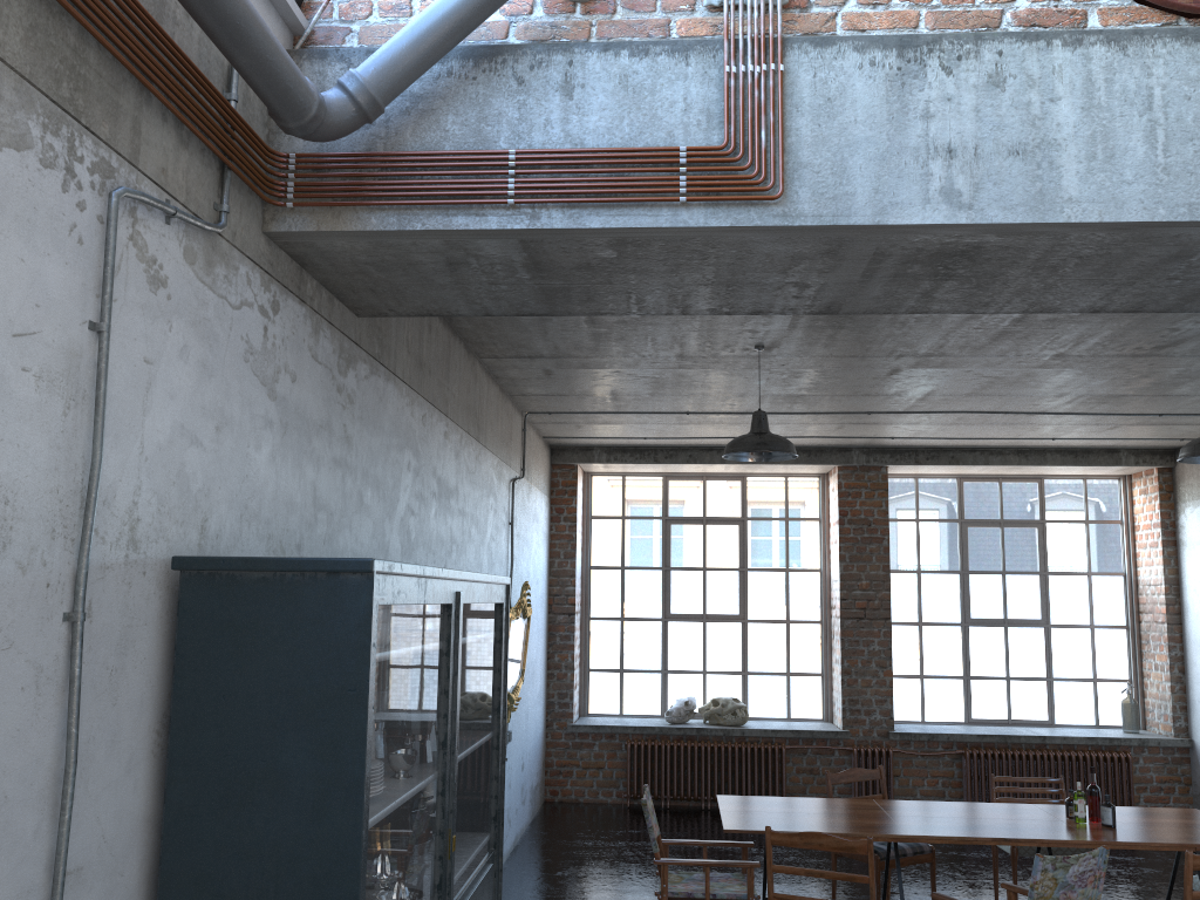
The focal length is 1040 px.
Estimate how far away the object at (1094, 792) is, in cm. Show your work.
Endpoints: (1092, 767), (1095, 823)
Actual size ≈ 34.4 cm
Size in the image = √((1095 − 1092)² + (823 − 767)²) = 56 px
Depth = focal length × actual size / size in the image = 1040 × 34.4 / 56 = 638.9 cm
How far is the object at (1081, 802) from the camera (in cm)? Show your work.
Endpoints: (1078, 781), (1081, 824)
Actual size ≈ 26.3 cm
Size in the image = √((1081 − 1078)² + (824 − 781)²) = 43 px
Depth = focal length × actual size / size in the image = 1040 × 26.3 / 43 = 636.1 cm
